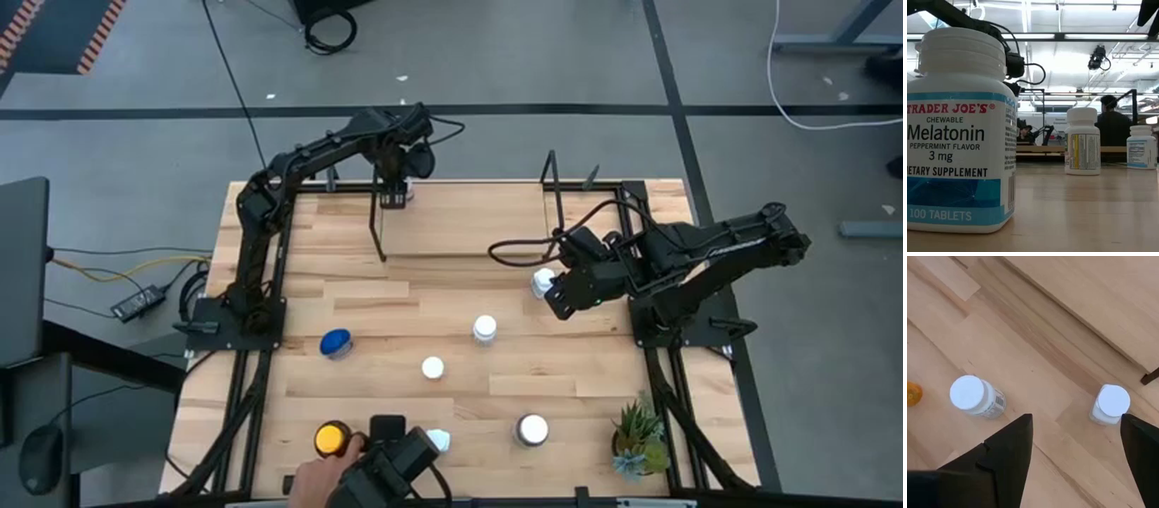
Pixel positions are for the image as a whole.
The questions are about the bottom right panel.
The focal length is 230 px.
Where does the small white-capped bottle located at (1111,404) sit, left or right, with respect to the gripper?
right

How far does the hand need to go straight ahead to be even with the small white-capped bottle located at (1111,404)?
6.1in

